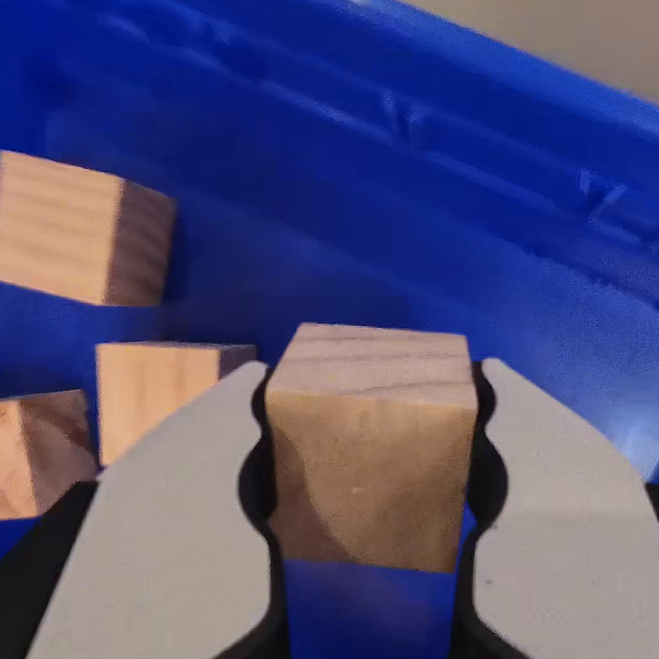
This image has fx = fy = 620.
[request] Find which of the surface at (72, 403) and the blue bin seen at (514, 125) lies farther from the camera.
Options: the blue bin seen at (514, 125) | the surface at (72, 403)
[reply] the surface at (72, 403)
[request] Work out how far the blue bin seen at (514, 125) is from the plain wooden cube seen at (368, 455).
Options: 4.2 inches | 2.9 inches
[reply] 2.9 inches
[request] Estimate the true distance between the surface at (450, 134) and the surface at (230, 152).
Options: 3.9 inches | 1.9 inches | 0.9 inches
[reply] 3.9 inches
